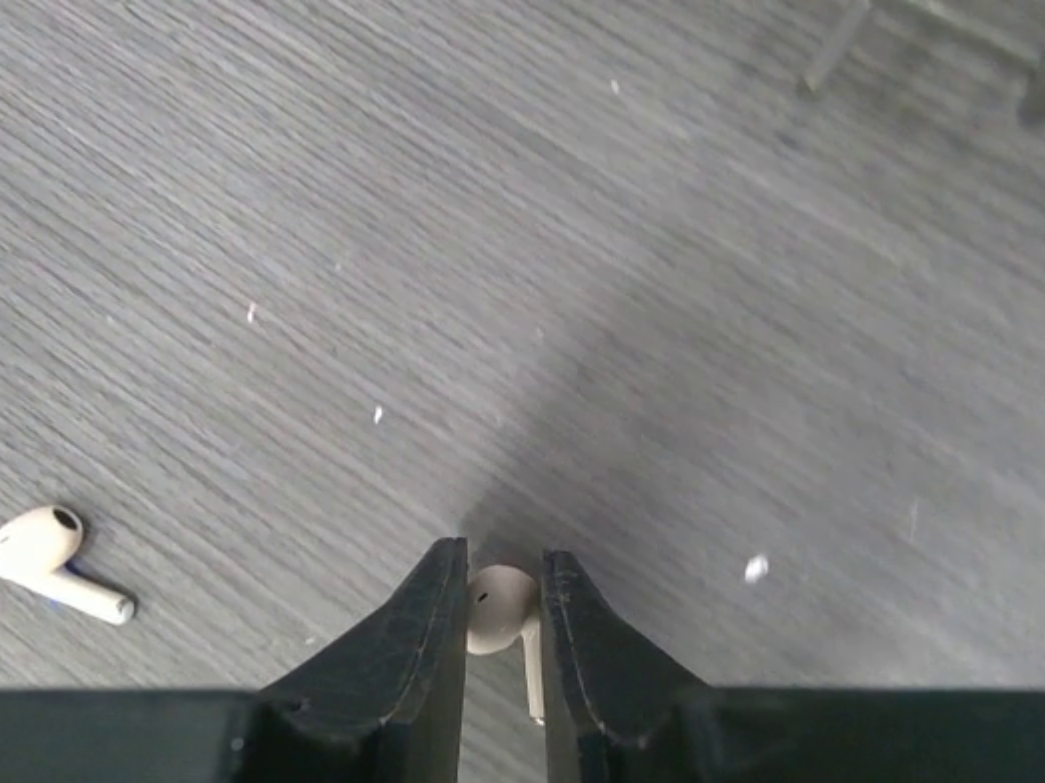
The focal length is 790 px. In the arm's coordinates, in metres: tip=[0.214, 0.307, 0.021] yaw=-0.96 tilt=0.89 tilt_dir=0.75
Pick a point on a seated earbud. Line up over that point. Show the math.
Seated earbud: pixel (26, 554)
Going straight down, the gripper lands at: (501, 572)
Gap right in the image: about -0.099 m
Gap up in the image: about 0.002 m
Image right, in the arm's axes = (cos(yaw), sin(yaw)) = (cos(-0.96), sin(-0.96)) = (0.574, -0.819)
Image up, in the arm's axes = (-sin(yaw), cos(yaw)) = (0.819, 0.574)
Move = gap right * image right + gap up * image up = -0.099 * (0.574, -0.819) + 0.002 * (0.819, 0.574) = (-0.055, 0.082) m
Target = tip + move = (0.214, 0.307) + (-0.055, 0.082) = (0.159, 0.389) m
Distance to move = sqrt((-0.055)^2 + 0.082^2) = 0.099 m
Already lined up (within 0.02 m)? 0.099 >= 0.02, so no
